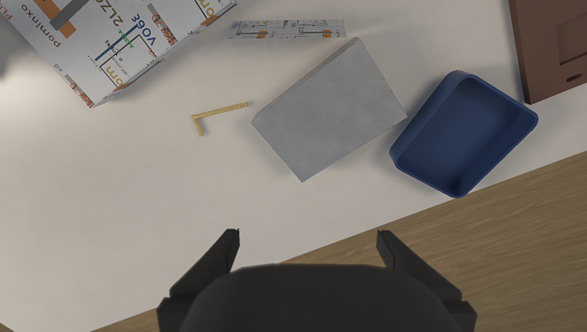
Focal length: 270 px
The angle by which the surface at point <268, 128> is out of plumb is 90 deg.
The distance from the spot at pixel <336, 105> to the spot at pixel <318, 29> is 7.6 cm.
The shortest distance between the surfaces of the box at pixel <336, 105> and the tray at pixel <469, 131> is 2.3 cm.
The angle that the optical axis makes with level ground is 62 deg.
